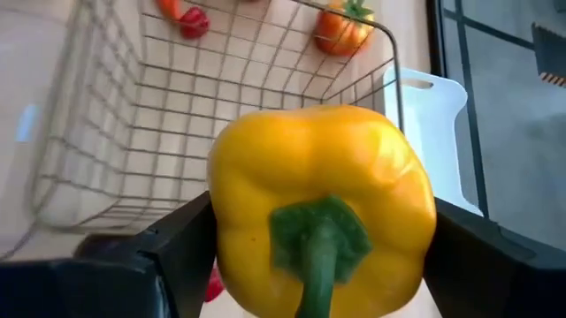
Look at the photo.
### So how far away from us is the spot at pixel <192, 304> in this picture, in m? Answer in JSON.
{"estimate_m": 0.079}

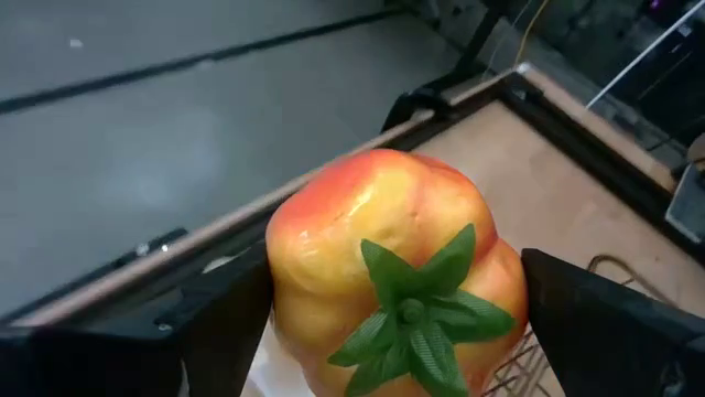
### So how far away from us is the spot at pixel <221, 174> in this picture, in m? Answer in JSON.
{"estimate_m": 1.347}

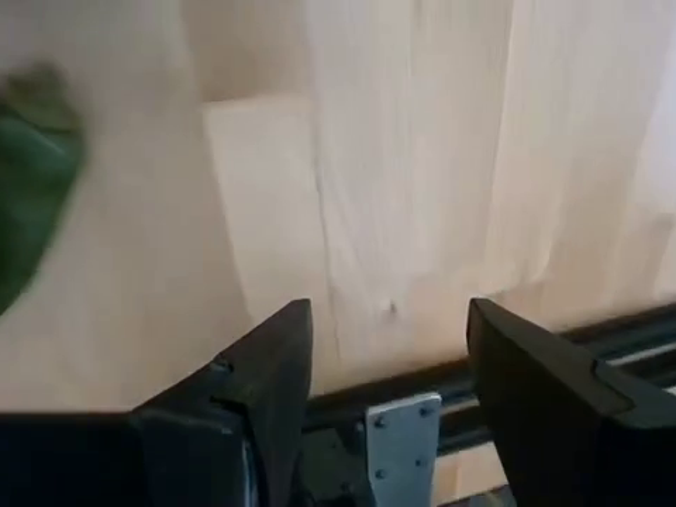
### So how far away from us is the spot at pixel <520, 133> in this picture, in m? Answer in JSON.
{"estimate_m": 0.234}

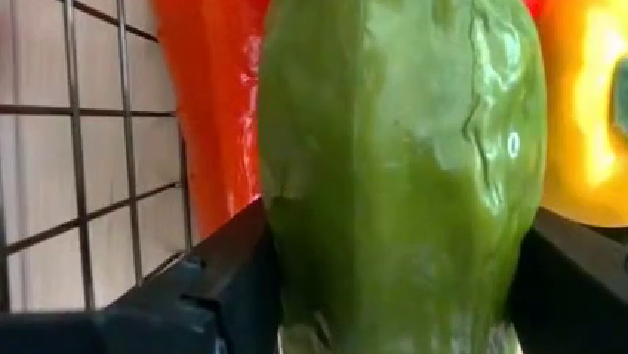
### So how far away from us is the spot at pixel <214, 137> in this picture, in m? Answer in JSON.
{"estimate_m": 0.138}

